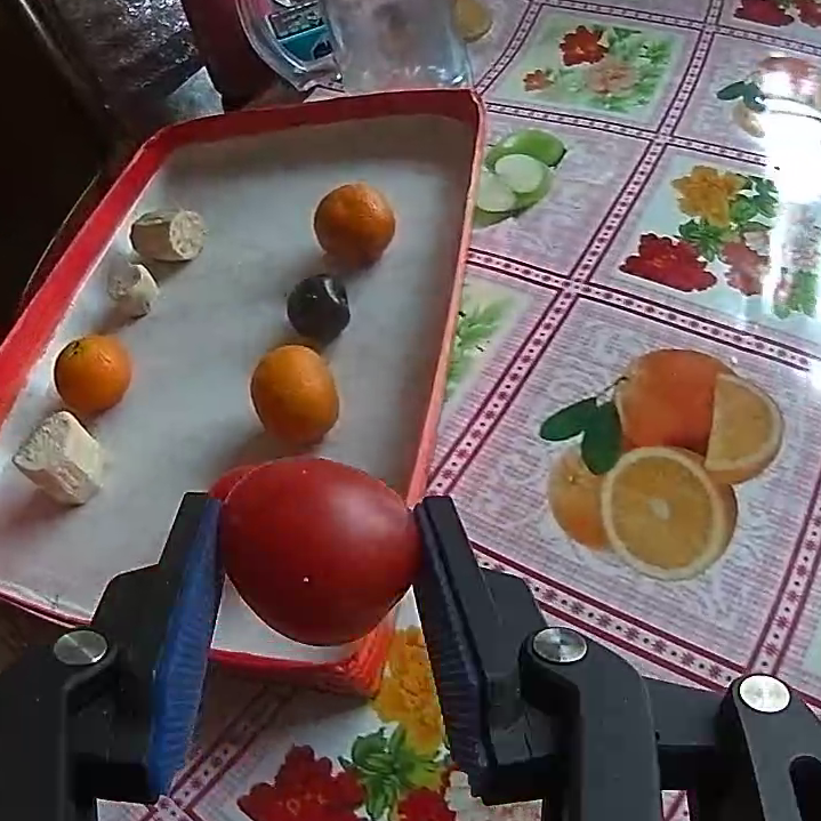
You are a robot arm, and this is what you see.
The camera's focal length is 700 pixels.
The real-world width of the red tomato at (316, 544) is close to 3 centimetres.
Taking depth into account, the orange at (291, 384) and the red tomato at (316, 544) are 14 centimetres apart.
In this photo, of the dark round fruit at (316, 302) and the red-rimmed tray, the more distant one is the red-rimmed tray.
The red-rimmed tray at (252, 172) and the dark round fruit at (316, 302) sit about 15 centimetres from each other.
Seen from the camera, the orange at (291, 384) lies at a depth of 24 centimetres.
